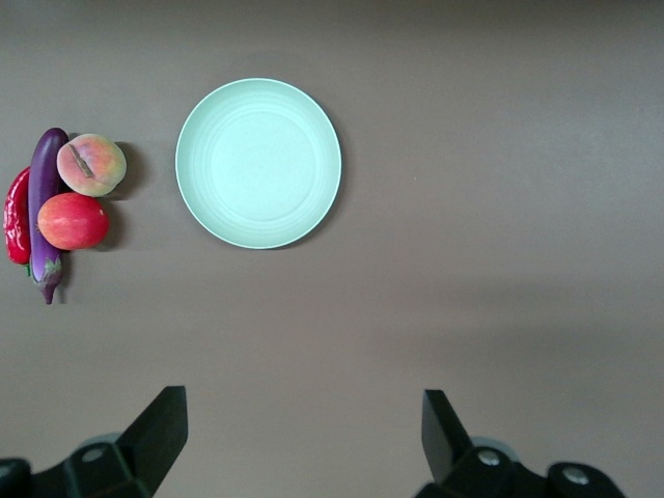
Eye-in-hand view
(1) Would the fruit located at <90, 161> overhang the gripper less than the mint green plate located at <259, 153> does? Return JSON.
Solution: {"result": "yes"}
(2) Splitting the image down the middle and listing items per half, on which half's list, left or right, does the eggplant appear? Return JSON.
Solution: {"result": "left"}
